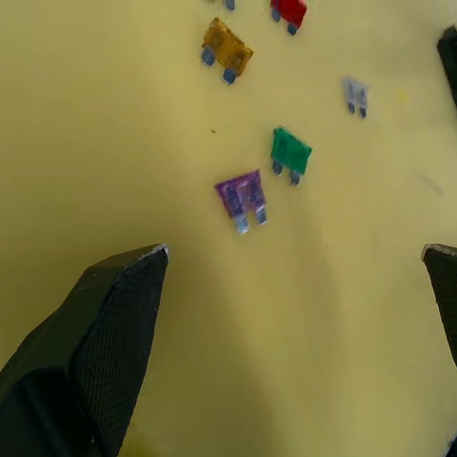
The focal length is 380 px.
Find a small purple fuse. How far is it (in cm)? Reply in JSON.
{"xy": [240, 192], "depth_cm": 13.2}
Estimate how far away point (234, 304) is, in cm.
12.4
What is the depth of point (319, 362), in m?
0.14
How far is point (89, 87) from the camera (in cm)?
10.9
